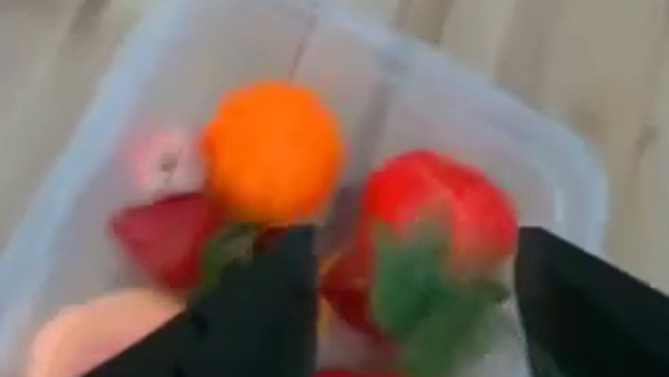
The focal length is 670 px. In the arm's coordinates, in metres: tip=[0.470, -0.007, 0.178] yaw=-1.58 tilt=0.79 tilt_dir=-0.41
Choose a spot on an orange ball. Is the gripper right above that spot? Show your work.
Orange ball: pixel (274, 152)
Where the gripper would land: (230, 330)
Error right in the picture: about 0.002 m
Error up in the picture: about 0.055 m
Picture right, in the arm's axes = (cos(yaw), sin(yaw)) = (cos(-1.58), sin(-1.58)) = (-0.009, -1.000)
Picture up, in the arm's axes = (-sin(yaw), cos(yaw)) = (1.000, -0.009)
Move = error right * picture right + error up * picture up = 0.002 * (-0.009, -1.000) + 0.055 * (1.000, -0.009) = (0.055, -0.002) m
Target = tip + move = (0.470, -0.007) + (0.055, -0.002) = (0.525, -0.009) m
Distance to move = sqrt(0.055^2 + (-0.002)^2) = 0.055 m
Lined up (within 0.02 m)? 0.055 >= 0.02, so no
